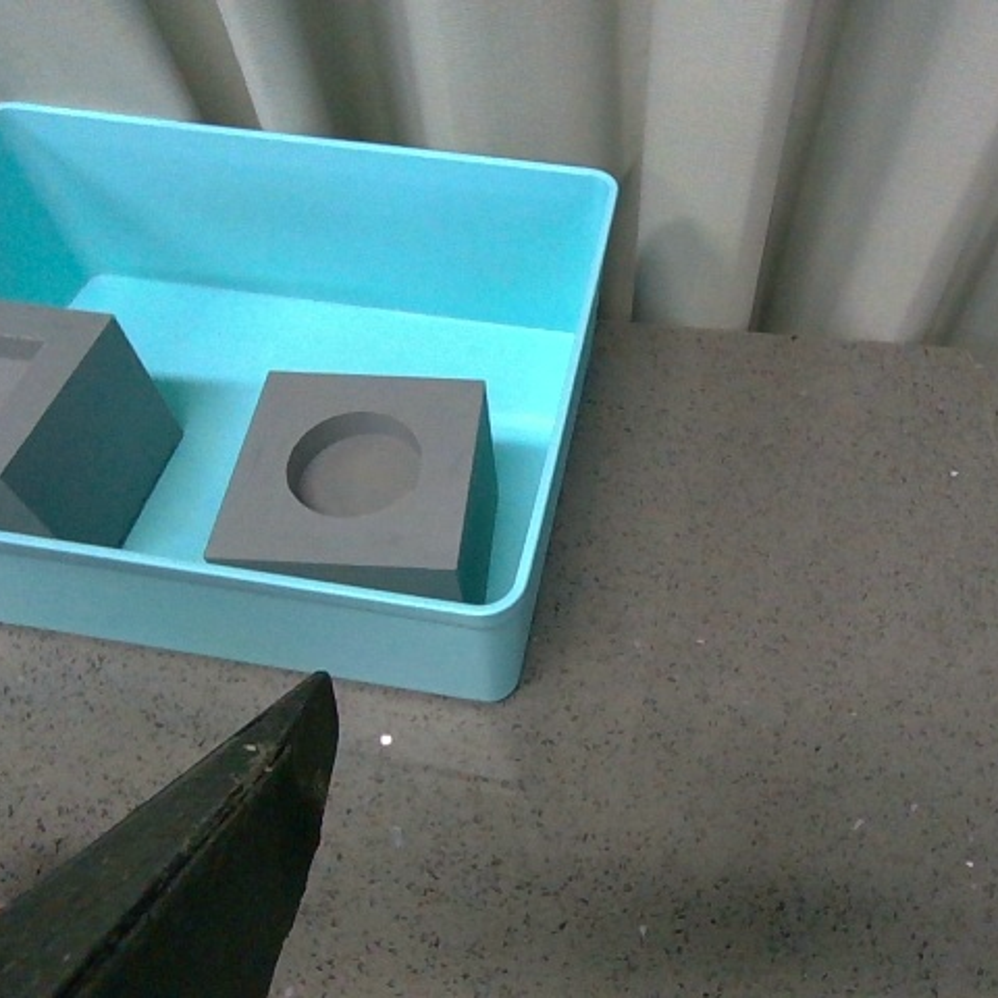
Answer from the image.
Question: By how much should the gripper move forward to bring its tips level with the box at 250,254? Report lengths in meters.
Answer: Approximately 0.388 m

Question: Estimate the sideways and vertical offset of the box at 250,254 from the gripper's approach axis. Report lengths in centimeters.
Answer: Left by 19.8 cm and down by 3.6 cm

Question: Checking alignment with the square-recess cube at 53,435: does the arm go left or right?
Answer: Left

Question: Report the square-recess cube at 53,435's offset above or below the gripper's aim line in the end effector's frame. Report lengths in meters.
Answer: Down by 0.068 m

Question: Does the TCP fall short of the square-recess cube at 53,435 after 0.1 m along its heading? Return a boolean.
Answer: True

